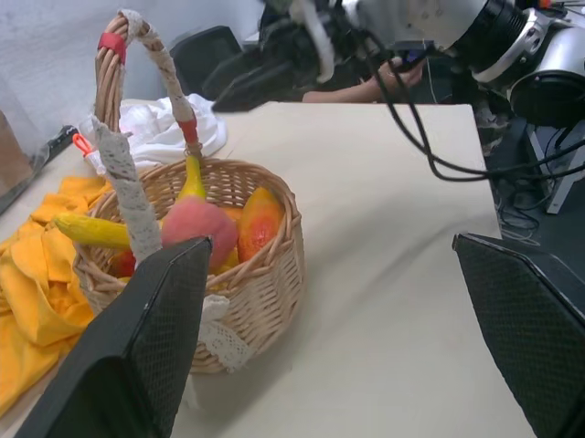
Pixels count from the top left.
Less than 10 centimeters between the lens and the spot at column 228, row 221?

No.

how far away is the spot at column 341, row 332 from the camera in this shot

31.6 centimeters.

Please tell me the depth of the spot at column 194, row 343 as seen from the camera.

8.2 centimeters.

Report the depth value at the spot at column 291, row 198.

30.5 centimeters.

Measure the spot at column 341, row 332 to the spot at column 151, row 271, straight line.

26.9 centimeters.

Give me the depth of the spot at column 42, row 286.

35.2 centimeters.

